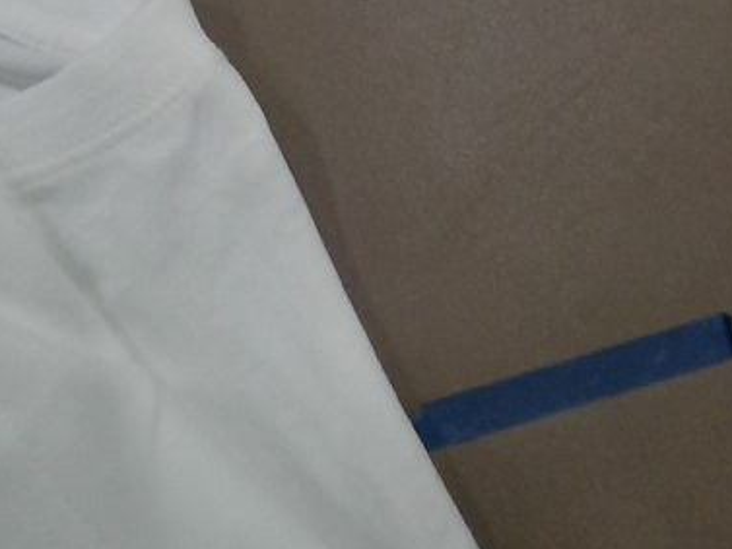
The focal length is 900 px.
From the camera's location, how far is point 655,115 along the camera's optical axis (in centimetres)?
20.7

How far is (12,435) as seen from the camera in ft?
0.601

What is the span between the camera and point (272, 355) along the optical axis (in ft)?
0.626

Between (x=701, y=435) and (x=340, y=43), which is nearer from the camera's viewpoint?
(x=701, y=435)

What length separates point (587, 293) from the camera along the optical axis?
0.195m

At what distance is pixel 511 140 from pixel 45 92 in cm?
10.9

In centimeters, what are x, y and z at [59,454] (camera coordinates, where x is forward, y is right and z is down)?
(18.3, -6.3, 3.7)

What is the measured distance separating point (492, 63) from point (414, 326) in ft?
0.223

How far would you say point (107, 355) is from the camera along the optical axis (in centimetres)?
19.0

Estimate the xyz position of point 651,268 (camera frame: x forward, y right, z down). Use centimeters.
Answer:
(19.6, 6.2, -0.1)

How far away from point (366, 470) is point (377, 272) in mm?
43

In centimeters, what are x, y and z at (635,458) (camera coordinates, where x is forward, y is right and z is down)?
(18.5, 5.5, 3.7)

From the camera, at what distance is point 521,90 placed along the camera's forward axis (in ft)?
0.693

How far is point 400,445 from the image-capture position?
18.3 cm

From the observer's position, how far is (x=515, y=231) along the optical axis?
0.656 feet

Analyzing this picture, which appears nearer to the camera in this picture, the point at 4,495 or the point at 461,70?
the point at 4,495

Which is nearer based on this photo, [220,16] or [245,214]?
[245,214]

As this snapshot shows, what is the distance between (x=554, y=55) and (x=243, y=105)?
7.5 cm

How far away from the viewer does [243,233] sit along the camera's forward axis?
0.653 ft

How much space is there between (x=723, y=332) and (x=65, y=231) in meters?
0.145

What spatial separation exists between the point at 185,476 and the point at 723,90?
0.485ft
